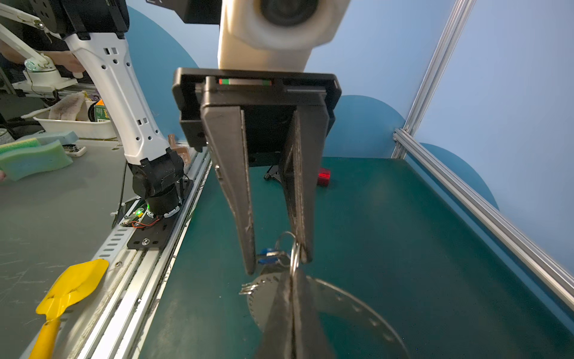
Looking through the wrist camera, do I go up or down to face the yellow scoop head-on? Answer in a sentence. It has to go down to point at the yellow scoop.
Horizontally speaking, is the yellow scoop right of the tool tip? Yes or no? no
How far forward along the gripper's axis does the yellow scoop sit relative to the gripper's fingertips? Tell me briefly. Close to 142 mm.
